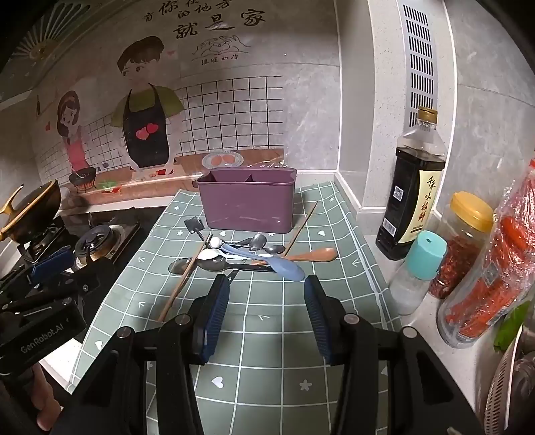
- How much is the width of the purple utensil holder?
A) 181mm
B) 306mm
- A
- farther from camera: the thin wooden chopstick seen at (179, 287) or the wooden spoon seen at (324, 254)?
A) the thin wooden chopstick
B) the wooden spoon
- B
- Is the blue spoon seen at (283, 266) or the purple utensil holder the nearer one?
A) the blue spoon
B) the purple utensil holder
- A
